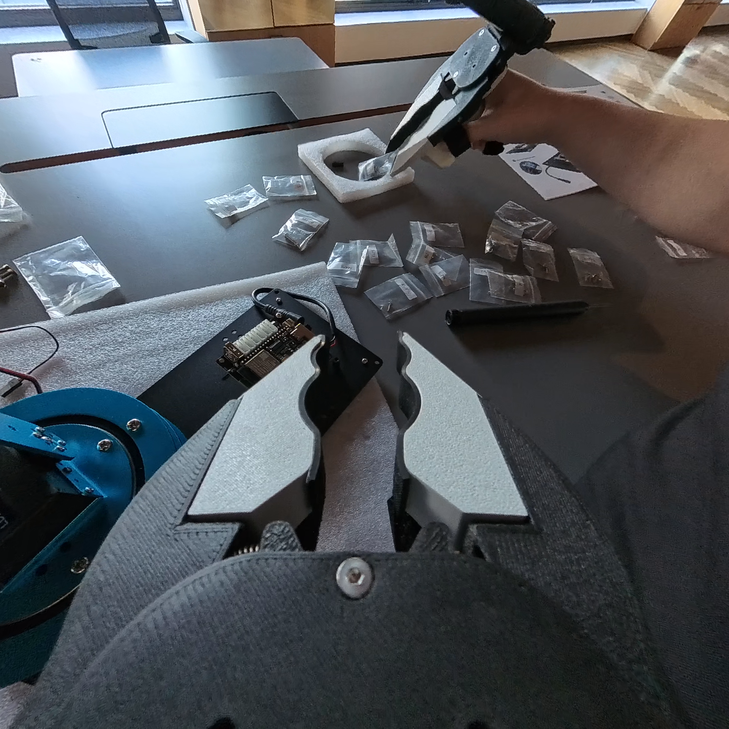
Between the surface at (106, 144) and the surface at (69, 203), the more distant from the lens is the surface at (106, 144).
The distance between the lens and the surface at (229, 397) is 243 mm.
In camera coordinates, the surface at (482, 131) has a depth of 364 mm.
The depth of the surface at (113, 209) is 342 mm.
